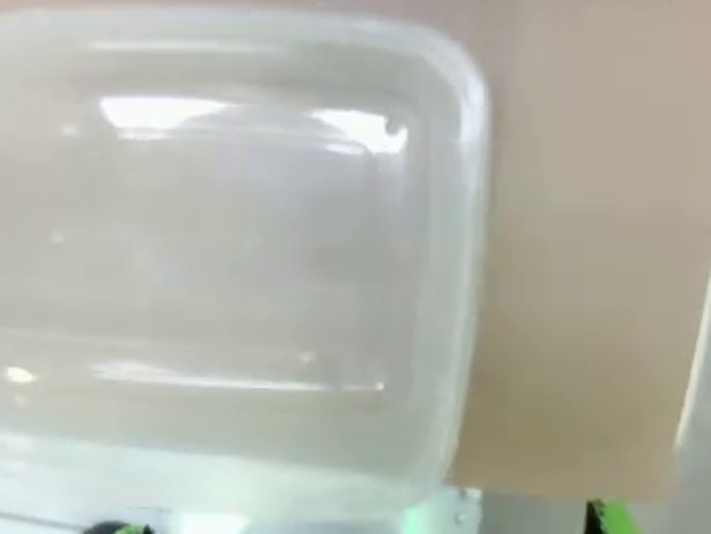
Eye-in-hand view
How far off is the point at [21, 107] from whoever took this picture? Roughly is fine.
roughly 39 cm
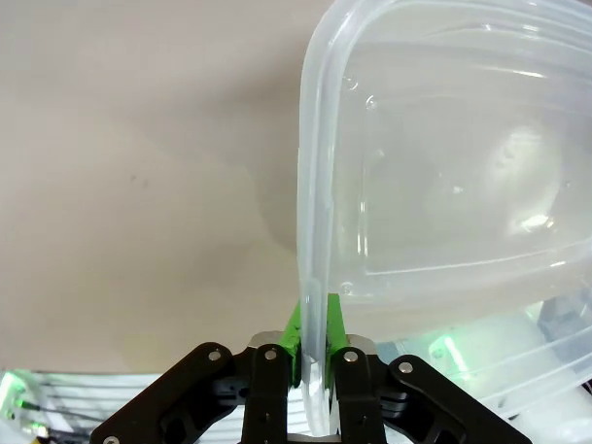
How far off is the point at [131, 187] from whoever took this picture? Roughly is fine.
roughly 19 cm
